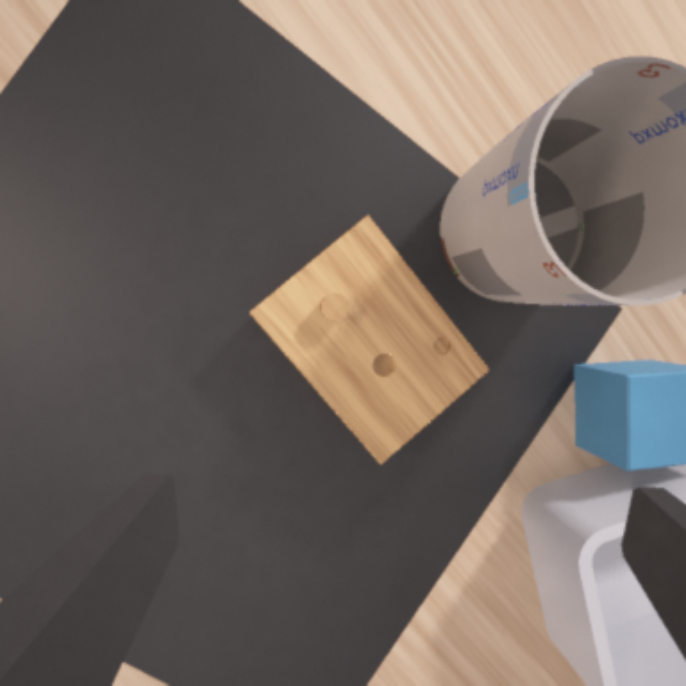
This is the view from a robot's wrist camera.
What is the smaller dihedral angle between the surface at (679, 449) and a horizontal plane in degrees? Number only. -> 0
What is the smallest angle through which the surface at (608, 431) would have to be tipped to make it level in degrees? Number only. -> 90
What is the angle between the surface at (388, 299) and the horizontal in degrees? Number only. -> 0
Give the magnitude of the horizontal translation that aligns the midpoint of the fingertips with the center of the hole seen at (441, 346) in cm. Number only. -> 5
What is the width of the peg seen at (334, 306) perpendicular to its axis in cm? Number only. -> 1
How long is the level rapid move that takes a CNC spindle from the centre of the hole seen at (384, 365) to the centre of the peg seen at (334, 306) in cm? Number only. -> 3
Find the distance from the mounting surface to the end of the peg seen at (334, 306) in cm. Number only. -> 1
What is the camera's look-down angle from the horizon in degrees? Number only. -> 83
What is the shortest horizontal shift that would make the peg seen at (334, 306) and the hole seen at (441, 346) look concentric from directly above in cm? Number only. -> 5
